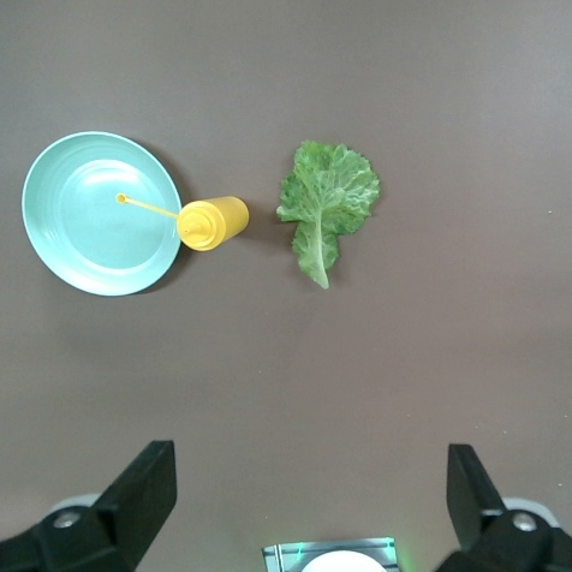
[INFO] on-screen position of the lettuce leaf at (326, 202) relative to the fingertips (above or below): above
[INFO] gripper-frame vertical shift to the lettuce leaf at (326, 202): up: 11 centimetres
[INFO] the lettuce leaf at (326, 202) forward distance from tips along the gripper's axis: 41 centimetres
